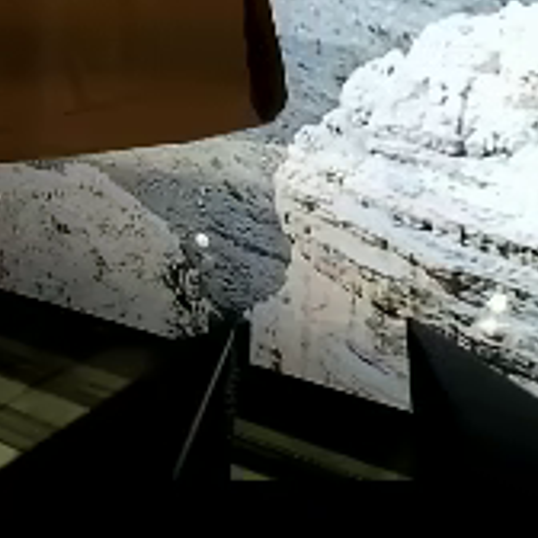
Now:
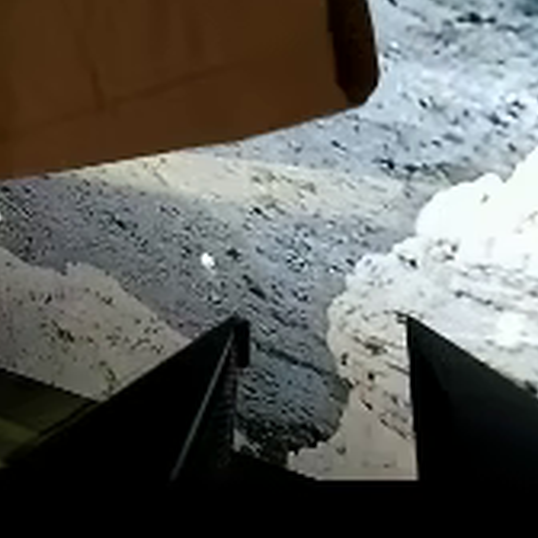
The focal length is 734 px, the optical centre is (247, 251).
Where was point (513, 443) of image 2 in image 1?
on the gripper
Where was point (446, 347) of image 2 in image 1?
on the gripper
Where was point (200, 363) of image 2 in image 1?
on the gripper
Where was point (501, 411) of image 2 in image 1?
on the gripper
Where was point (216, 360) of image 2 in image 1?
on the gripper
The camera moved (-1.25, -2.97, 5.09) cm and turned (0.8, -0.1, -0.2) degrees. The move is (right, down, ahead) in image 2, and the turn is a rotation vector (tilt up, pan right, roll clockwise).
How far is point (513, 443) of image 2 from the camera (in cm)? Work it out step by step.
In image 1: it moves with the camera, so can't triangulate
Depth ≈ 10.7 cm
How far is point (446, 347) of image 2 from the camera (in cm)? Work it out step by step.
In image 1: it moves with the camera, so can't triangulate
Depth ≈ 14.6 cm
